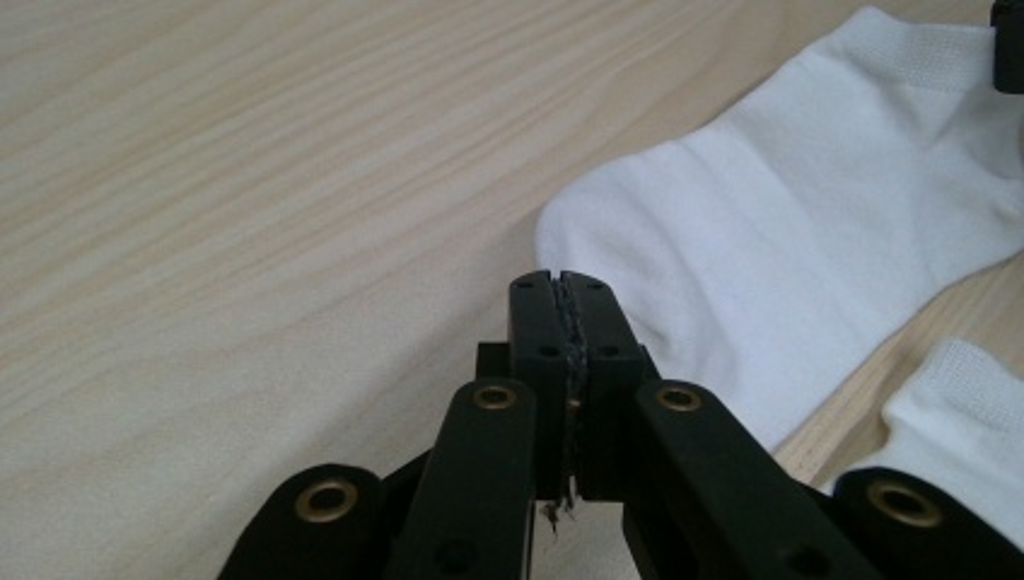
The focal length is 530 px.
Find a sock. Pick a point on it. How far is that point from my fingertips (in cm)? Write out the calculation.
Where the fingertips would meet: pixel (556, 325), depth ≈ 11.4 cm
Sock: pixel (774, 235), depth ≈ 15.7 cm
Ahead = object depth - fingertip depth = 15.7 - 11.4 = 4.3 cm
Right of the fingertips ≈ 6.9 cm
Down from the fingertips ≈ -2.4 cm
Straight-line distance = √(ahead² + right² + down²) = √(4.3² + 6.9² + (-2.4)²) = 8.5 cm
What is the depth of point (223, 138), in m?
0.150
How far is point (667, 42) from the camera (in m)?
0.196
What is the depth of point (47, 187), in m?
0.136
